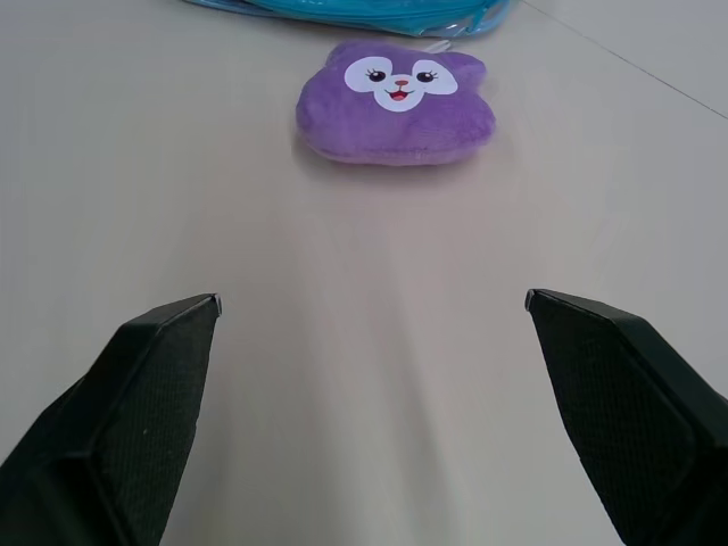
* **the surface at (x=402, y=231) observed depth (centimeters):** 23.4
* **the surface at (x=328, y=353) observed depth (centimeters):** 19.5
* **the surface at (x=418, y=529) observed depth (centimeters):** 15.9
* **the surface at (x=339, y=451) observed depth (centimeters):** 17.4
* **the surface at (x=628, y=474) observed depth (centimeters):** 6.7
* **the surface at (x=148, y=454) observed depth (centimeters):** 6.6
